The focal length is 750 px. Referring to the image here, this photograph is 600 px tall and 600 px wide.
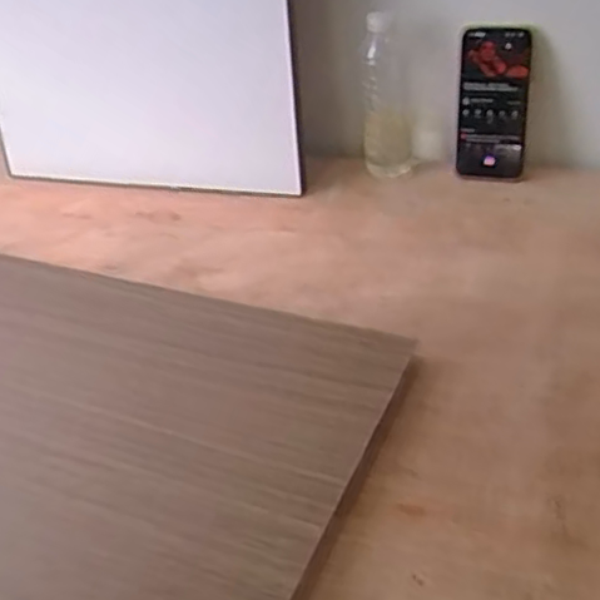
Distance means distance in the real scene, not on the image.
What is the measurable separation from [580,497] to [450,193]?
1.348ft

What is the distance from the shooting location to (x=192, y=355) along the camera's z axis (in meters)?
0.62

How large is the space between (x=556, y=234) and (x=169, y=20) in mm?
533

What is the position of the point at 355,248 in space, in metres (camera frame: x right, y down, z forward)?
(0.055, -0.051, 0.745)

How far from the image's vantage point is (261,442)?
1.741 feet

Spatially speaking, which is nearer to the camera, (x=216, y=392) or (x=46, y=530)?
(x=46, y=530)

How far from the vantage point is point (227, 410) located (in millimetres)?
563

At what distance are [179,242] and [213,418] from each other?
283mm

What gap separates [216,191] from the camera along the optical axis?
2.887 ft

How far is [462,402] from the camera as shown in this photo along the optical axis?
56.1cm

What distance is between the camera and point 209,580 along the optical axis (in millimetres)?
456

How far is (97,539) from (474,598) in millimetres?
236

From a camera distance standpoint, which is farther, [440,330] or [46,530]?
[440,330]

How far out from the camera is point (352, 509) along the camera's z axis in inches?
19.94

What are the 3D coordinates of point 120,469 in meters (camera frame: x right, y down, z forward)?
(-0.124, 0.117, 0.535)

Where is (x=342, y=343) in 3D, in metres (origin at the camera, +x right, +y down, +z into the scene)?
(0.034, 0.034, 0.595)

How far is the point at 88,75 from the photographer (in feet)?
3.33

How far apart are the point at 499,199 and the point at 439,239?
0.388 ft

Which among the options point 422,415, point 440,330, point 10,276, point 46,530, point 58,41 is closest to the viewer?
point 46,530

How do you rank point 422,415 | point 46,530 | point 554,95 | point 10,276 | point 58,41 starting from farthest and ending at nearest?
point 58,41, point 554,95, point 10,276, point 422,415, point 46,530

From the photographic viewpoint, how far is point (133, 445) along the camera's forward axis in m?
0.55

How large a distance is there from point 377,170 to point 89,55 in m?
0.43
